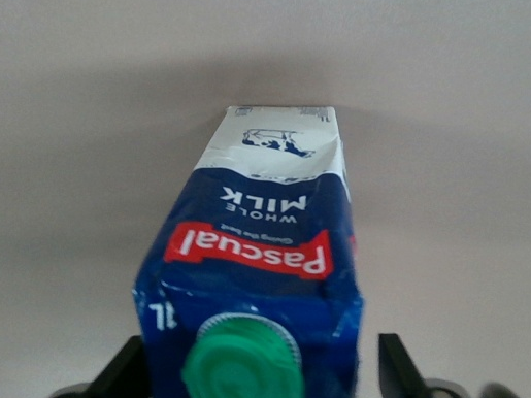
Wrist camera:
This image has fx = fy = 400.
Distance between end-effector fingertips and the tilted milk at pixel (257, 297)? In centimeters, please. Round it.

6

